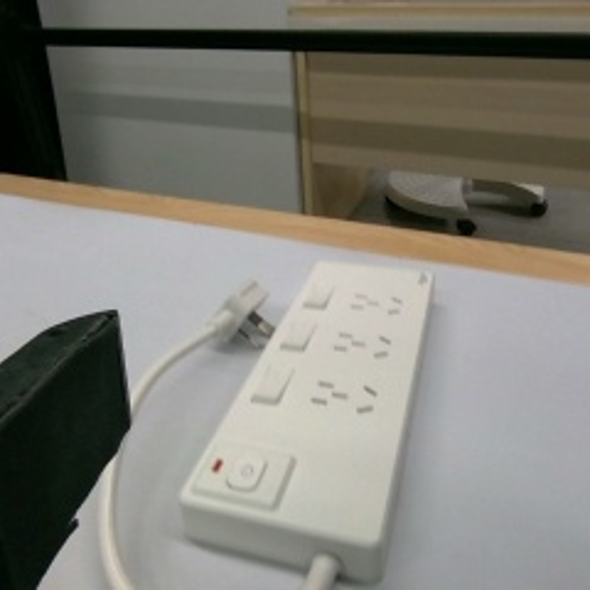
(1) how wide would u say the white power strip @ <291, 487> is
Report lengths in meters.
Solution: around 0.082 m
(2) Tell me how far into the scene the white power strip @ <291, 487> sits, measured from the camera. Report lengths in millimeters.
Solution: around 222 mm
